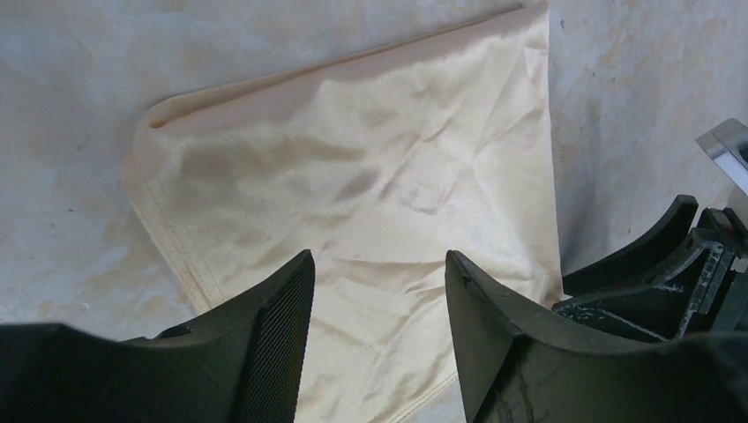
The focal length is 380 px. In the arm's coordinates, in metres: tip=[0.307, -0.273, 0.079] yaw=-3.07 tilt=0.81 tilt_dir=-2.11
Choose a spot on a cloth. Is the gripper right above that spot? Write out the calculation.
Cloth: at (367, 159)
Going straight down, the gripper lands at: (317, 223)
Gap right in the image ≈ 0.028 m
Gap up in the image ≈ 0.033 m
Image right, in the arm's axes = (cos(yaw), sin(yaw)) = (cos(-3.07), sin(-3.07)) = (-0.997, -0.072)
Image up, in the arm's axes = (-sin(yaw), cos(yaw)) = (0.072, -0.997)
Move = gap right · image right + gap up · image up = 0.028 · (-0.997, -0.072) + 0.033 · (0.072, -0.997) = (-0.026, -0.035) m
Target = tip + move = (0.307, -0.273) + (-0.026, -0.035) = (0.281, -0.308) m
Distance to move = √((-0.026)² + (-0.035)²) = 0.044 m
Lined up (within 0.02 m)? 0.044 ≥ 0.02, so no
